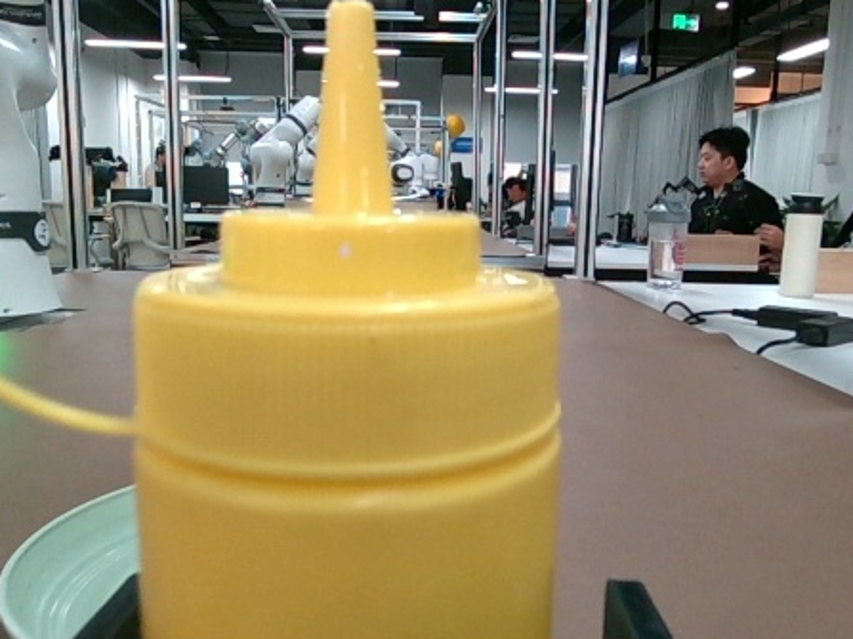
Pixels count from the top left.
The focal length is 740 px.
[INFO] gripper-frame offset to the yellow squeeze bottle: 0.1 centimetres left, then 6.2 centimetres up, then 7.2 centimetres back
